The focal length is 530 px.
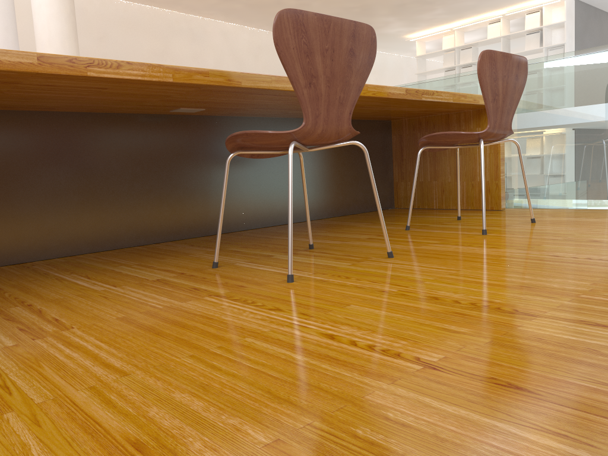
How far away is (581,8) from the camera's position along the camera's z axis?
8.65 m

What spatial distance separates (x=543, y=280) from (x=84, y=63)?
4.12ft

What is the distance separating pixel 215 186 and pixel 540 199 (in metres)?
1.72

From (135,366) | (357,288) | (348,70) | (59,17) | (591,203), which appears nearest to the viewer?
(135,366)

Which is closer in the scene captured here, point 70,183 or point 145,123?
point 70,183

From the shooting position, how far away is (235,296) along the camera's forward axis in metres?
1.23

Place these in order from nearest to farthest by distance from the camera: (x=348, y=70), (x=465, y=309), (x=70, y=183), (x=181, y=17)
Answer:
(x=465, y=309) → (x=348, y=70) → (x=70, y=183) → (x=181, y=17)

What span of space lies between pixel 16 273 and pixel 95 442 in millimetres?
1360

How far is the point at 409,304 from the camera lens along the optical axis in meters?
1.07

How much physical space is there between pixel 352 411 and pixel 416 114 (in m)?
2.63

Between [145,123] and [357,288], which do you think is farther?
[145,123]

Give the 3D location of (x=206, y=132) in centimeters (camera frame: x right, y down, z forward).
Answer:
(-45, -44, 244)

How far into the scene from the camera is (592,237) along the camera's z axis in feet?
5.84

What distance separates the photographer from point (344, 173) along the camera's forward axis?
10.1 ft

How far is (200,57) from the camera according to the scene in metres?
8.67

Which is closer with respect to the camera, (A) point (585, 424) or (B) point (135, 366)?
(A) point (585, 424)

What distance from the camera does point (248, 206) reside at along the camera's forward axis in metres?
2.62

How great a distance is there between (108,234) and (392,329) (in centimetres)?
157

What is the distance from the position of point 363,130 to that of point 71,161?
1.71 metres

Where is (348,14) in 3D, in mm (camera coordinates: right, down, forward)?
(745, -3593, 8864)

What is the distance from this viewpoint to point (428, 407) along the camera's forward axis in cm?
62

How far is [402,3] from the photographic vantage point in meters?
8.37

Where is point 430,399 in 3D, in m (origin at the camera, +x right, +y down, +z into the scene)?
(0.15, 0.21, 0.64)
